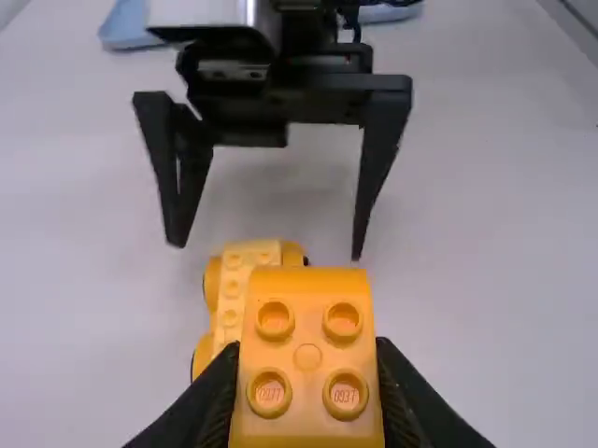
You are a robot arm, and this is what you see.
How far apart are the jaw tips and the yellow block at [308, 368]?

Around 0.4 inches

